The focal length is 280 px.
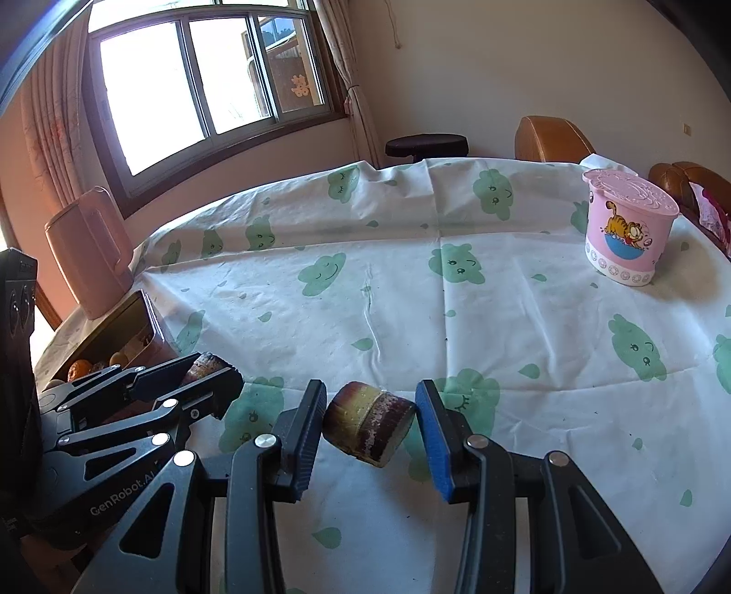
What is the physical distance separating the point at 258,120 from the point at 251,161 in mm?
325

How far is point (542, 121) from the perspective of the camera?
866mm

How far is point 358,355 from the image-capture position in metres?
0.18

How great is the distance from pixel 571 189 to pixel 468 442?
1.058ft

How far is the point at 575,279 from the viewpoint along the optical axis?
0.19 meters

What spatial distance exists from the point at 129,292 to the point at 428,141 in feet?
6.26

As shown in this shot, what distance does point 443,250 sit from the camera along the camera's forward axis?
0.829ft

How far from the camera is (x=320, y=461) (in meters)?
0.13

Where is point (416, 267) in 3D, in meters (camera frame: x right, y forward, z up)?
(0.042, 0.240, 0.041)

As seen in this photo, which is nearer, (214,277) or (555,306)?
(555,306)

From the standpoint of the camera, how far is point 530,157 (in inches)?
39.68

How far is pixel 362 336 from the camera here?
18.9cm

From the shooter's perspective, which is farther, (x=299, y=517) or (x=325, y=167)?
(x=325, y=167)

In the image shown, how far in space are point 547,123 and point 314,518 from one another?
1469mm

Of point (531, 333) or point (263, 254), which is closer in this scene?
point (531, 333)

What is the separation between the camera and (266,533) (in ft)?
0.15

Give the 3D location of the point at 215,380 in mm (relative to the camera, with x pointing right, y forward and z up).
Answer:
(-80, 129, -34)

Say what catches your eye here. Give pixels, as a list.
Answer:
- window (183, 78)
- pink jug (87, 251)
- pink lidded cartoon cup (626, 229)
